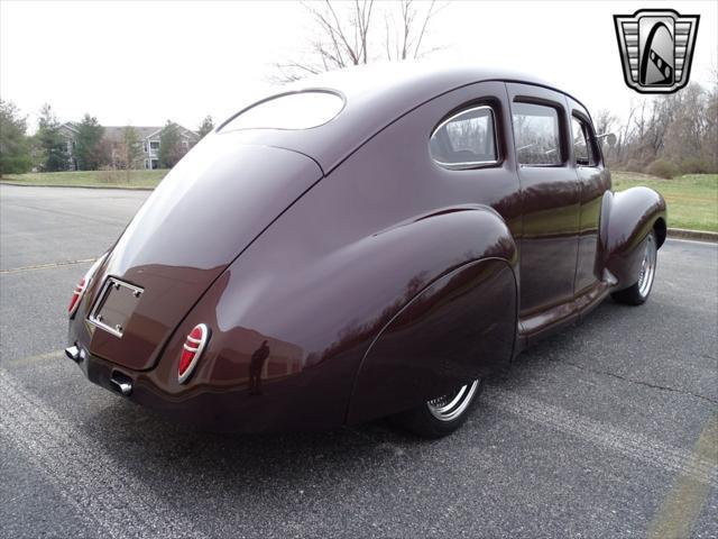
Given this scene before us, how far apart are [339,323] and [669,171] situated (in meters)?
36.7

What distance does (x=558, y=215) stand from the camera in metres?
3.24

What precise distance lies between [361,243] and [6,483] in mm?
1724

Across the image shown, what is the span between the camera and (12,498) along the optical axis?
2.13 metres

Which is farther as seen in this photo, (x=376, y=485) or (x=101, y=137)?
(x=101, y=137)

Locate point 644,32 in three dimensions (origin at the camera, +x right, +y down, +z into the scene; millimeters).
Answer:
(4683, -3892, 9062)

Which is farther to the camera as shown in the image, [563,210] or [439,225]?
[563,210]

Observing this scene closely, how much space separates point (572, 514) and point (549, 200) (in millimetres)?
1729

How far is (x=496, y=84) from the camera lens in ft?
9.63

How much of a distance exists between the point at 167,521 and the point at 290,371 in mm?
718

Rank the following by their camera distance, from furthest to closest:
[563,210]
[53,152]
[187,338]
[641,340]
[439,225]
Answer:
[53,152]
[641,340]
[563,210]
[439,225]
[187,338]

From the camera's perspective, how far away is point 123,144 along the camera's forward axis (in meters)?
51.7

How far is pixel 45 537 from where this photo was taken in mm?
1916

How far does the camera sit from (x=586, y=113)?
4047mm

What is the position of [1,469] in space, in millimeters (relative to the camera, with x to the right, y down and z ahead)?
(-1495, 838, 2312)

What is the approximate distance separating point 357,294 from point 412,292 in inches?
9.2

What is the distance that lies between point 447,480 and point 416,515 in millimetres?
273

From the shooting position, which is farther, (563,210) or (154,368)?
(563,210)

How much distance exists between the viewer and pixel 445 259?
2283 mm

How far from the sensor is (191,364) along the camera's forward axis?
6.36 feet

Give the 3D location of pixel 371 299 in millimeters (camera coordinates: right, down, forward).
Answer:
(48, 111, 2072)

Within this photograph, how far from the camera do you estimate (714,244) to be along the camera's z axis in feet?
28.8

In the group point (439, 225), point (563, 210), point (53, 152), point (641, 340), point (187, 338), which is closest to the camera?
point (187, 338)
